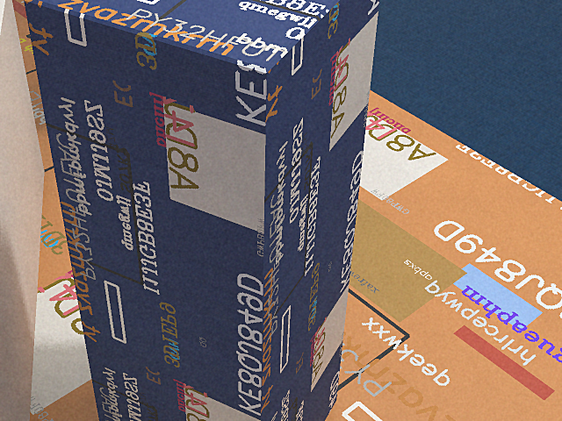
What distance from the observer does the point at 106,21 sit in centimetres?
22.6

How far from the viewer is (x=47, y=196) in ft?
1.64

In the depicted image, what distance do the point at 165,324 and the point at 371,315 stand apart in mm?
168

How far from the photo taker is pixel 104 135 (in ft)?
0.82

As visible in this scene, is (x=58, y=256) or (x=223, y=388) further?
(x=58, y=256)

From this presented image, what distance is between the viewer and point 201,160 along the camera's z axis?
0.24m

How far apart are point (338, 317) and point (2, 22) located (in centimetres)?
20.5

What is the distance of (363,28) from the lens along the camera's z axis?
0.869 feet

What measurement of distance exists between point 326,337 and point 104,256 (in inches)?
3.93

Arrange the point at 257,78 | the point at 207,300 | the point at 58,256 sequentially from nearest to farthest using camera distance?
1. the point at 257,78
2. the point at 207,300
3. the point at 58,256

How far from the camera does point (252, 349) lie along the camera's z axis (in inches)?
10.94

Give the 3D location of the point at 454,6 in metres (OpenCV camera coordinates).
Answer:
(0.398, -0.468, 2.048)

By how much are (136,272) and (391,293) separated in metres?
0.20

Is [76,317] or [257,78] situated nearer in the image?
[257,78]

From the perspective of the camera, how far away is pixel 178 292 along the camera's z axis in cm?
27.8

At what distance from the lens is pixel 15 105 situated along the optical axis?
42.6 centimetres

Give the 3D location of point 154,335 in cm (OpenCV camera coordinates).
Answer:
(-4.2, 4.2, 29.9)

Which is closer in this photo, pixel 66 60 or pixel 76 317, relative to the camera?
pixel 66 60

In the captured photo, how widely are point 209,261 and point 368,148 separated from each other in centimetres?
29.4

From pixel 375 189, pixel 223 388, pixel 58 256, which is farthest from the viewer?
pixel 375 189

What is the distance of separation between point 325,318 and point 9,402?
12.6 centimetres

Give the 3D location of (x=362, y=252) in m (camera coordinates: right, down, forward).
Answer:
(0.043, 0.022, 0.472)

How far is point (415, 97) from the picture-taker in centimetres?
175.9
